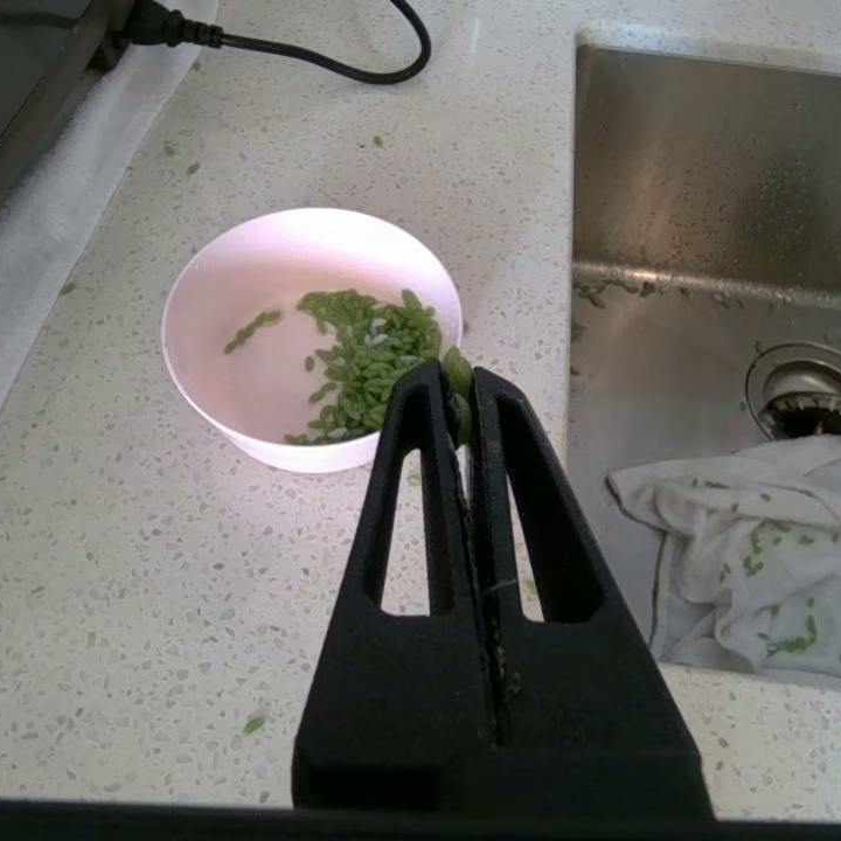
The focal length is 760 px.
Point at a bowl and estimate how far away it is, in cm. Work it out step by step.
Location: (314, 249)
Opposite edges: (225, 435), (383, 220)
Span in the image = √((383 - 225)² + (435 - 220)²) = 267 px
Actual span ≈ 11.4 cm
Distance = focal length · actual span / span in the image = 760 · 11.4 / 267 = 32.4 cm
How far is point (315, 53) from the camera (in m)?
0.435
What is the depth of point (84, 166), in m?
0.387
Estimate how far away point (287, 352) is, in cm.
33.1
